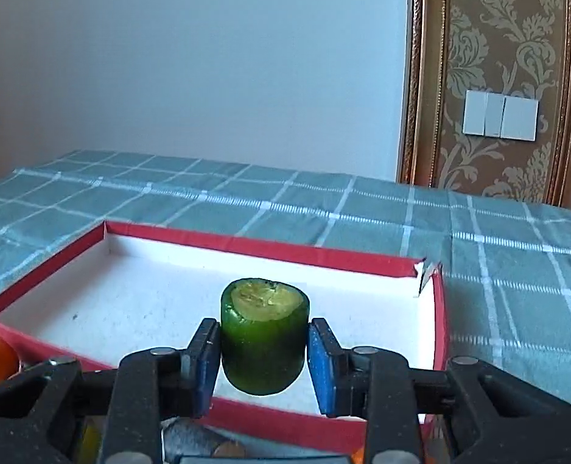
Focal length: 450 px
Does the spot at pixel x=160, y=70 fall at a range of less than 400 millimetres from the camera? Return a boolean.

False

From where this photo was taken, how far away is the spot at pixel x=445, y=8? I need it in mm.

I'd estimate 743 millimetres.

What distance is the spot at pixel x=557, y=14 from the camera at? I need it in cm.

Around 73.5 centimetres.

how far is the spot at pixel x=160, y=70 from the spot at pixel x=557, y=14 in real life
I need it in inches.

Around 33.2 inches, point to point.

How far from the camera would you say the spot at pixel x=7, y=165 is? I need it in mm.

Depth: 971 millimetres.

